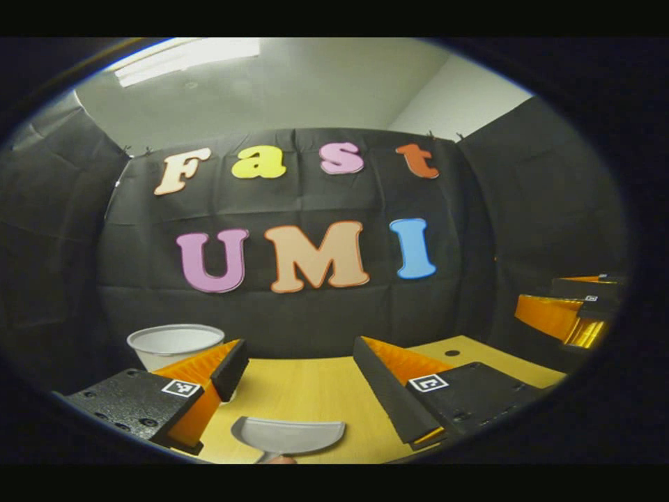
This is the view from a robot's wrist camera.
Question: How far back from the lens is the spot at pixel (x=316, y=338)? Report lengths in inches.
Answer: Approximately 25.4 in.

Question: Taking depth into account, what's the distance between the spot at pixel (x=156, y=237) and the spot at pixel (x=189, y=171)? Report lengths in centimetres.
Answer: The distance is about 30.2 cm.

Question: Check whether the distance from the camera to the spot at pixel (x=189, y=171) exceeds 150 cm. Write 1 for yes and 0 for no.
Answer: 0

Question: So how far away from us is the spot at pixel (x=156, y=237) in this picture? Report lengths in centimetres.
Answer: Somewhere near 58.2 cm.

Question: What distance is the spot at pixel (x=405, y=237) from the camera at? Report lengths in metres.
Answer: Somewhere near 0.712 m.

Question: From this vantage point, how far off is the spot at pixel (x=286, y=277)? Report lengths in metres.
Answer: It's about 0.645 m away.

